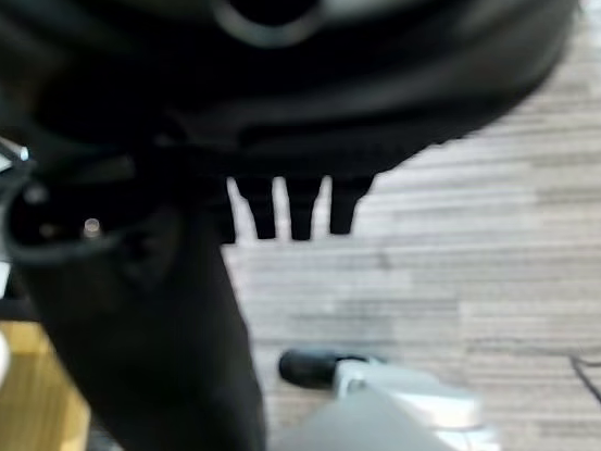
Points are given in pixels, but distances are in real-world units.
As the crow flies, the spot at (577, 425) to the spot at (49, 362) is 81.9 cm.
The depth of the spot at (450, 299) exceeds that of the spot at (208, 24) by 50.9 cm.
The camera's distance to the spot at (293, 345) comes out to 56.0 cm.
The distance from the spot at (170, 433) to the spot at (208, 24) is 7.2 cm.
In this image, the depth of the spot at (49, 362) is roughly 50.2 cm.
The distance from the camera to the spot at (170, 433) is 6.4 cm.
